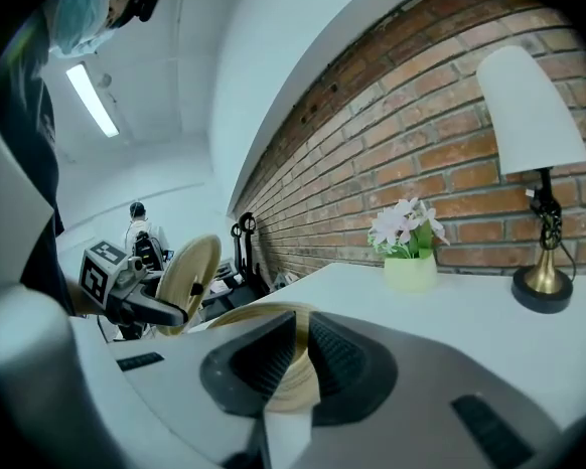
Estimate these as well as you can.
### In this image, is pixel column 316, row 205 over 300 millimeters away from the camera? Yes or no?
Yes

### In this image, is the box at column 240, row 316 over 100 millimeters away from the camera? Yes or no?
Yes

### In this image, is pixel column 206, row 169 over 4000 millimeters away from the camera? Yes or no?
No

